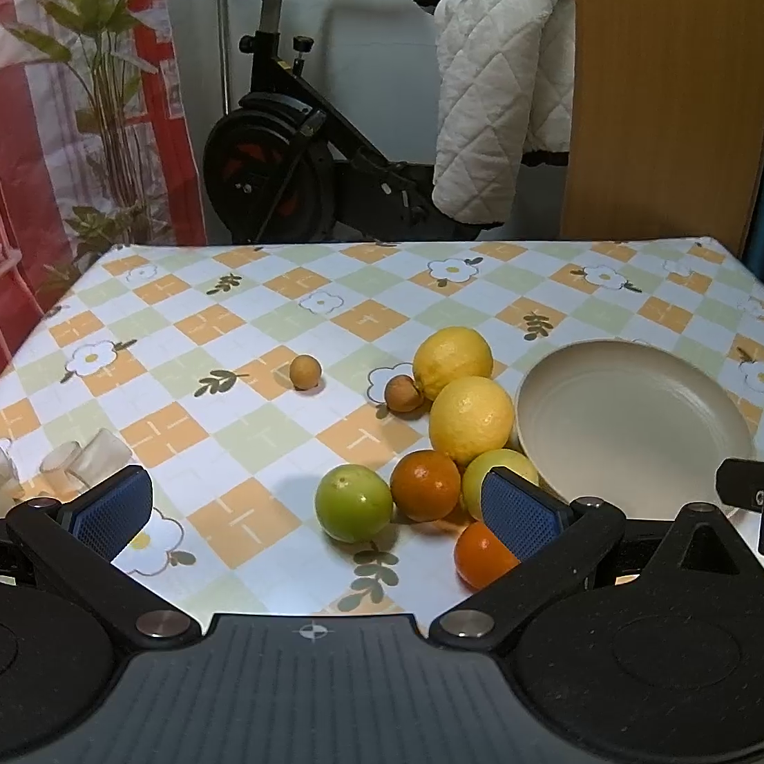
Q1. Does the green fruit measure less than 0.07 m from side to side?
A. Yes
B. No
A1. A

Q2. What's the z-distance of the exercise bike from the camera?
A. 1.29 m
B. 0.82 m
A2. A

Q3. Given the wooden panel and the green fruit, return the one farther from the camera.
A. the green fruit
B. the wooden panel
A3. B

